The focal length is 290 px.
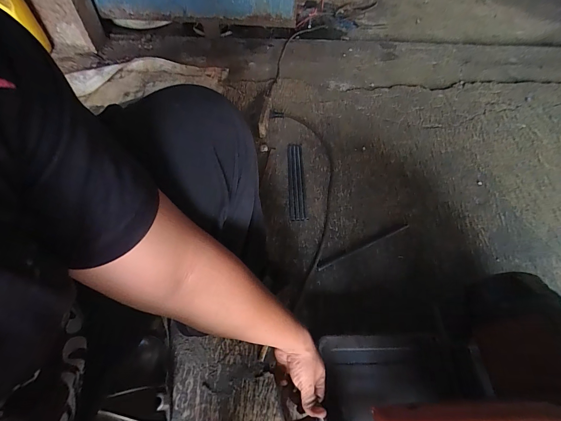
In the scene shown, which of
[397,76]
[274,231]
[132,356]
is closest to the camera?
[132,356]

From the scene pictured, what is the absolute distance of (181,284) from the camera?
10.96 inches

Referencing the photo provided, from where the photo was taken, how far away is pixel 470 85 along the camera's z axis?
3.565 feet

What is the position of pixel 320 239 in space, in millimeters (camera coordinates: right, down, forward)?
(103, 74, 739)

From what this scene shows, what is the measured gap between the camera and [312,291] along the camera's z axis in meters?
0.66

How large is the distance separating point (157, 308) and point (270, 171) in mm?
632

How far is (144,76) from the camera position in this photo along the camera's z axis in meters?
1.11

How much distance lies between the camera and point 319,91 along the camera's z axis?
3.444ft

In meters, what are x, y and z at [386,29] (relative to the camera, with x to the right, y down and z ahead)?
(0.480, -0.817, 1.295)

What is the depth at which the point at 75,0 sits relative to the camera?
112.3cm

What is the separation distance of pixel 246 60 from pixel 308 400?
1205mm

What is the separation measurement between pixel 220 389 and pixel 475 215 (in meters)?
0.76

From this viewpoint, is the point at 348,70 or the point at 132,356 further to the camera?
the point at 348,70

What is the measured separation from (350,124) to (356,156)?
0.463 ft

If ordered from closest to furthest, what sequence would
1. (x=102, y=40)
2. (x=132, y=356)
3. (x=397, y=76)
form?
(x=132, y=356)
(x=397, y=76)
(x=102, y=40)

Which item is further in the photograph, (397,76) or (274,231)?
(397,76)

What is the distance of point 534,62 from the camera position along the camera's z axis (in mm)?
1197

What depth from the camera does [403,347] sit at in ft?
1.75

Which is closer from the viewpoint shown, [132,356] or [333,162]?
[132,356]

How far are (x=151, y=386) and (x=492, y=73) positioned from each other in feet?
4.95

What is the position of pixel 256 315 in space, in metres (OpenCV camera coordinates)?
(-0.029, 0.127, 0.345)

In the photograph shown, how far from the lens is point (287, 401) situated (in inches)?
21.29

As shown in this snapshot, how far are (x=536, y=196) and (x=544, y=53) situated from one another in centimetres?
84.9
